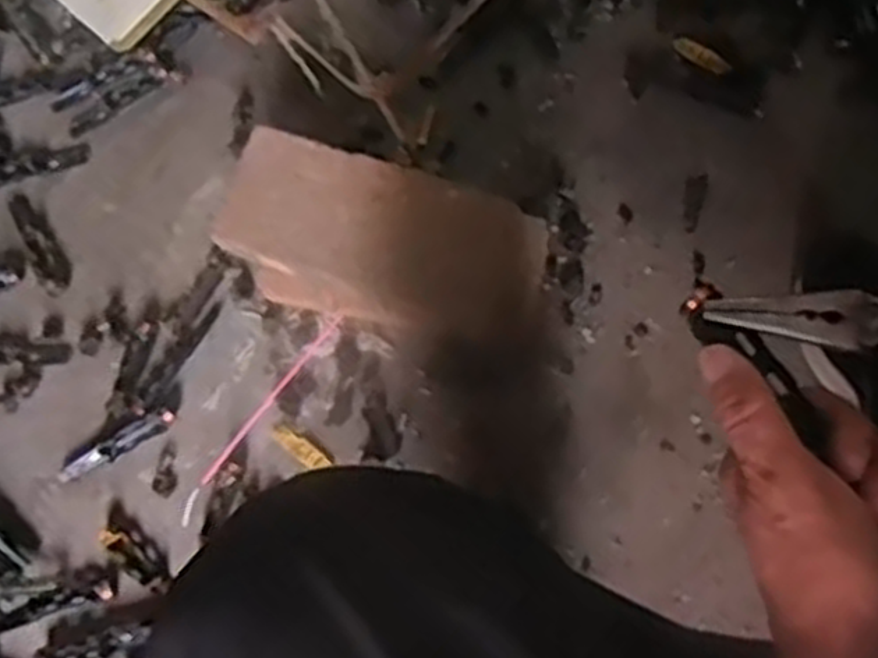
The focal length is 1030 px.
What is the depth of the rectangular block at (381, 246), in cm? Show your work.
Opposite edges: (223, 200), (538, 292)
True size ≈ 26.0 cm
Apparent size = √((538 − 223)² + (292 − 200)²) = 328 px
Distance from the camera = focal length × true size / apparent size = 1030 × 26.0 / 328 = 81.6 cm
